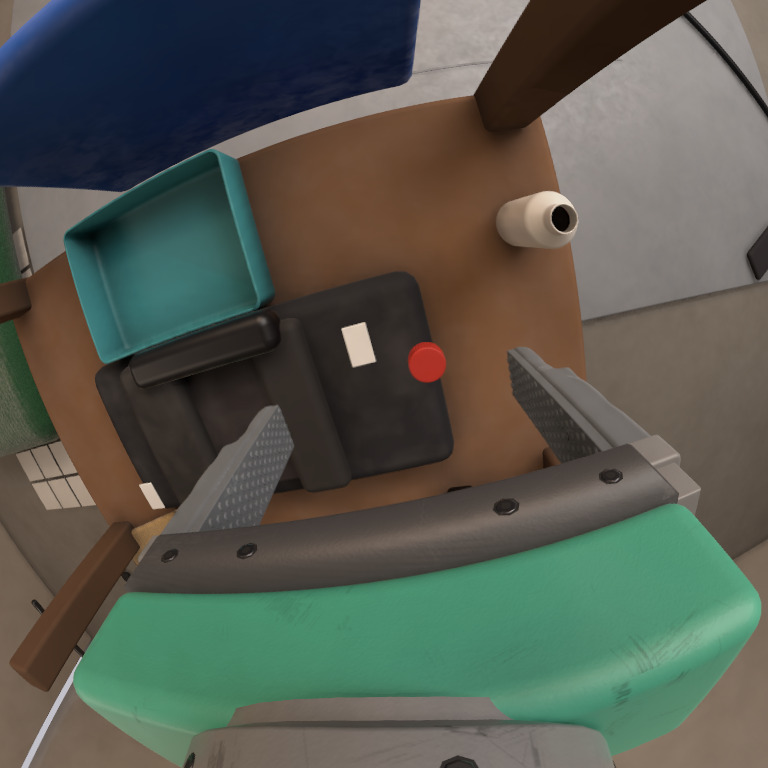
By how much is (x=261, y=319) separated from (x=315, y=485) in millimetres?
166

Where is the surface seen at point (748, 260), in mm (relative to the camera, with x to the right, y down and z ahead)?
(1365, -462, 974)

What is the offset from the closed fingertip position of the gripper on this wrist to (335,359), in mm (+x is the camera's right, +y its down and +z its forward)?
(-49, -30, 163)

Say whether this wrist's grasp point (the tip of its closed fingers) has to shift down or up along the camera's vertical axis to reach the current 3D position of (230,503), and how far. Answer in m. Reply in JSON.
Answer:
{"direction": "down", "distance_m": 0.032}

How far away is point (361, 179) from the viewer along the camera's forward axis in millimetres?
324

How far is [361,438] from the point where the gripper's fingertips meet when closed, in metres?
0.197

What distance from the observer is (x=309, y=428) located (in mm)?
345

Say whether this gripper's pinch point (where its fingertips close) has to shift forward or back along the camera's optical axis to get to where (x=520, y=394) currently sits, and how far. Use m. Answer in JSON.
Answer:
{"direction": "back", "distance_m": 0.018}

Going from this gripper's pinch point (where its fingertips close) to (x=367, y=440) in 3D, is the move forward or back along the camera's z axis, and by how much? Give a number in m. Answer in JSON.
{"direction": "forward", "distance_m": 0.191}

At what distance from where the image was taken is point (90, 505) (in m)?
1.439

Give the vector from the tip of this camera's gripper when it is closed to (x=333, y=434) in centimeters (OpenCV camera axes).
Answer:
(-5.1, 3.8, 16.8)

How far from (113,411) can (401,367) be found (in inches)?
12.89

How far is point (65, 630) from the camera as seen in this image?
29.3cm

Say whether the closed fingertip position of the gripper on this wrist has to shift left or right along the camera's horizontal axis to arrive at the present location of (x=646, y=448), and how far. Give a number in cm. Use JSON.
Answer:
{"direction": "right", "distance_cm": 5.7}

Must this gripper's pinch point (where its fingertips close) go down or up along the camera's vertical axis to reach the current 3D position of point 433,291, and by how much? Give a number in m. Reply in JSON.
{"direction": "up", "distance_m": 0.094}

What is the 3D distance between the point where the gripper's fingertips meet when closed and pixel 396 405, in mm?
178

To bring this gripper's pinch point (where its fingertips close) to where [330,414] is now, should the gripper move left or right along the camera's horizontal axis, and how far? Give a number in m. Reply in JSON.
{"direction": "left", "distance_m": 0.054}

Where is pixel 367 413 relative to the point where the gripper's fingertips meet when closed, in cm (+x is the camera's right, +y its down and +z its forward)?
(-2.1, 2.0, 18.1)

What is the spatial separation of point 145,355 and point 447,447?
30.1 cm

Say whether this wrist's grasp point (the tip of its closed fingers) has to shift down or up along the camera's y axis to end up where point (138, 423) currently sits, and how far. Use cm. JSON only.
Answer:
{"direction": "down", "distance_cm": 3.6}
